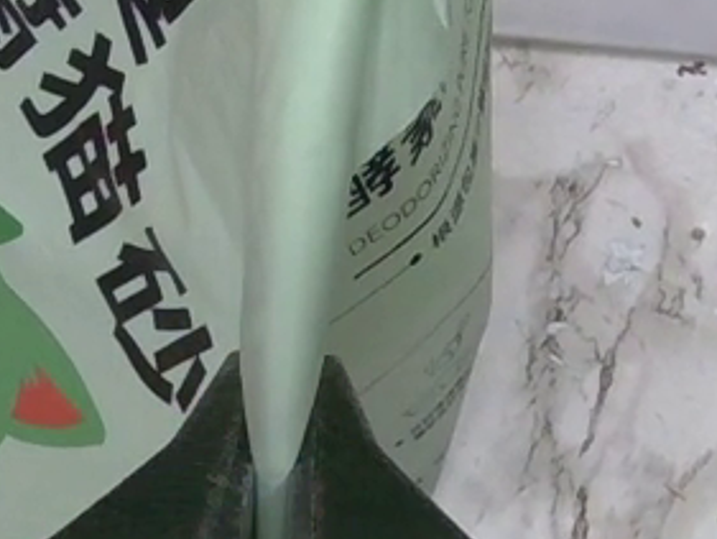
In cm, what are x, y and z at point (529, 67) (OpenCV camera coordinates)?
(5.5, -6.5, 35.5)

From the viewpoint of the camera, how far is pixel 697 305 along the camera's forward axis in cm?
35.0

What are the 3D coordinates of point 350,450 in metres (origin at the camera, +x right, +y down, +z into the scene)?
(-0.001, 0.017, 0.107)

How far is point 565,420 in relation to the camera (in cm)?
34.6

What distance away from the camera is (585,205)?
35.2 cm

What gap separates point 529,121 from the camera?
1.163 ft

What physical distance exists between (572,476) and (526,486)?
0.015 m

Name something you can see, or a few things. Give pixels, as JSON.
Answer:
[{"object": "pale green litter bag", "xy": [195, 72]}]

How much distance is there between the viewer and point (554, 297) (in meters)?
0.349

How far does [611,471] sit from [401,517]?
26.9 cm

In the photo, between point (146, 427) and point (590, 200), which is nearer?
point (146, 427)

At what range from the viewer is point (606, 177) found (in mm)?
353

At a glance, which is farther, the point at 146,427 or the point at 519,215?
the point at 519,215

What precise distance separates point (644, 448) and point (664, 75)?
11.9cm

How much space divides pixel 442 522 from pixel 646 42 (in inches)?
11.39

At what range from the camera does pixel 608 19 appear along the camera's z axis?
0.352 m

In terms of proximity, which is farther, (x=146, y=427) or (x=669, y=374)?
(x=669, y=374)

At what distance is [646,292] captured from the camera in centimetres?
35.0
